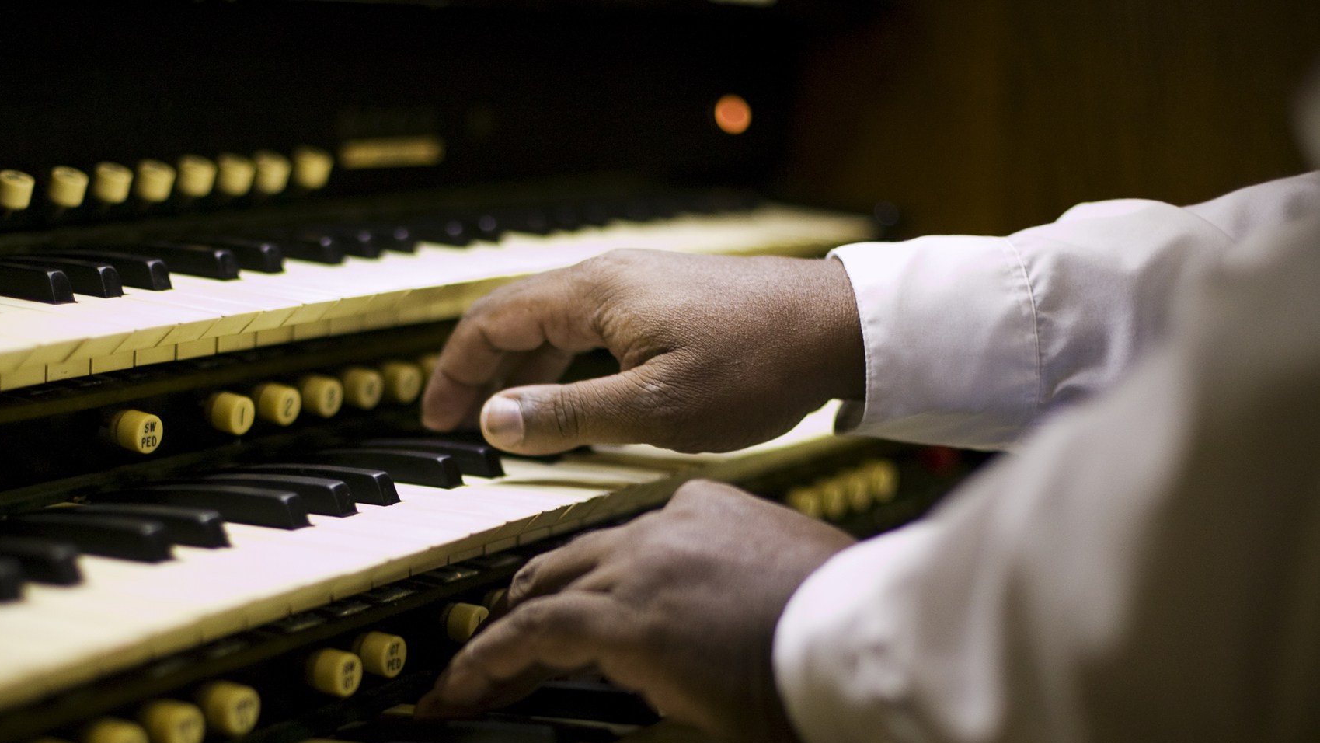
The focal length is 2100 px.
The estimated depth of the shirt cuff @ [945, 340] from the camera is 0.907 m.
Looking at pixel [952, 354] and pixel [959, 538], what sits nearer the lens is pixel [959, 538].
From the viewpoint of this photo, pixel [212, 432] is 0.849 m away.
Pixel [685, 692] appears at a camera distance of 0.714 m.
